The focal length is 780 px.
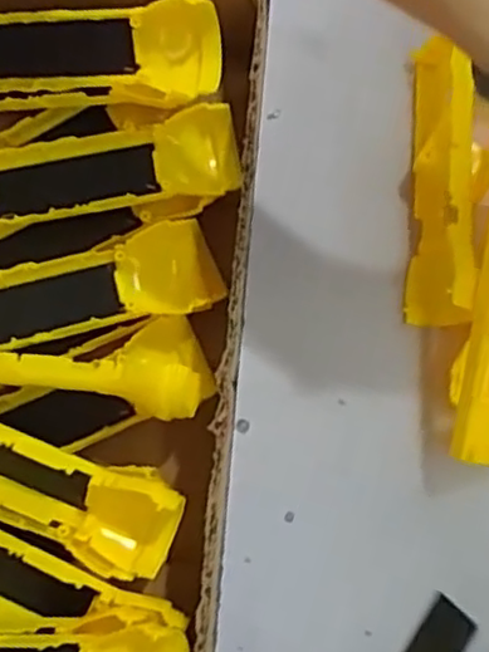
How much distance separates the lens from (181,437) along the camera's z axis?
1.452 feet

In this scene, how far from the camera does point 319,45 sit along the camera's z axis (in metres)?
0.458

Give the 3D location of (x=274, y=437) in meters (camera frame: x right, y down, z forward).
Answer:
(0.016, 0.058, 0.413)

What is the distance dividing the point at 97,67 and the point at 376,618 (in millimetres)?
333

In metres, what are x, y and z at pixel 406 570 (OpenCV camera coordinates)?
(0.081, 0.122, 0.392)

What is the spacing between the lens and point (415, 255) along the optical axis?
41.8 cm

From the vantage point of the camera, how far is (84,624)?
372 millimetres

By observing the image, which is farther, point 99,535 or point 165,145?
point 165,145

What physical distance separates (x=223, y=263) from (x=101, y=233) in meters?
0.074

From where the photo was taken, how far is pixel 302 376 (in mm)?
419

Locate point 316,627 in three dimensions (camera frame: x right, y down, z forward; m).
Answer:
(0.035, 0.147, 0.389)

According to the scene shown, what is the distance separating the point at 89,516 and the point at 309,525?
0.364ft

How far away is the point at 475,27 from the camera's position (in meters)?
0.254

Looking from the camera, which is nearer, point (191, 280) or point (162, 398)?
point (162, 398)

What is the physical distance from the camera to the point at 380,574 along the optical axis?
39.4 cm

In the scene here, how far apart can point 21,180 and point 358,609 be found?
293mm

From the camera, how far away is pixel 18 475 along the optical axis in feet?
1.367

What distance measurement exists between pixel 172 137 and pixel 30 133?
0.283 feet

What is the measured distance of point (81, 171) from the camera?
449mm

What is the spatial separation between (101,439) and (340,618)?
0.509 ft
